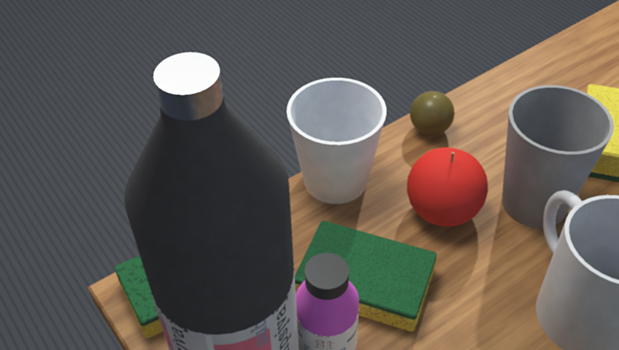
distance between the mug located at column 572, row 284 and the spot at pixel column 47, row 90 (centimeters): 167.4
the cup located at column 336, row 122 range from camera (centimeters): 70.4
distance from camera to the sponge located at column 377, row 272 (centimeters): 60.9
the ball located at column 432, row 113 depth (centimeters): 72.2
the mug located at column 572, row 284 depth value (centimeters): 53.7
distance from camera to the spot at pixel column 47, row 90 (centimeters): 193.3
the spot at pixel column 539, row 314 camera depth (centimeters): 60.1
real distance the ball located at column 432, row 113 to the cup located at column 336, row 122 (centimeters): 9.7
